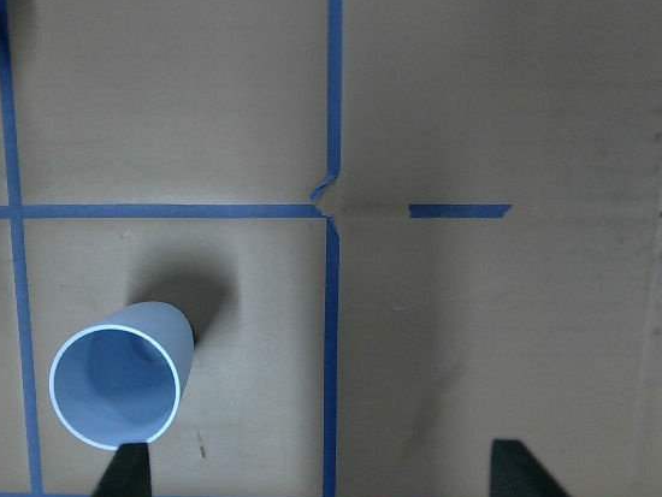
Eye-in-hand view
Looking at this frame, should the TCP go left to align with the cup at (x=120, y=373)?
yes
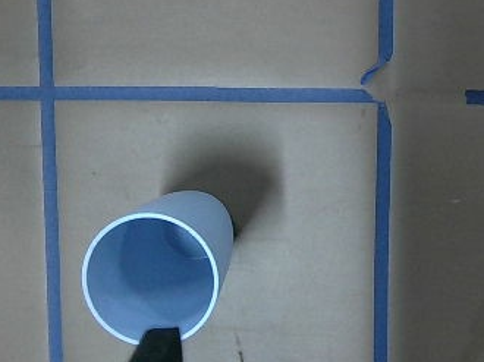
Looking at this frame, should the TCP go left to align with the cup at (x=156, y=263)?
yes
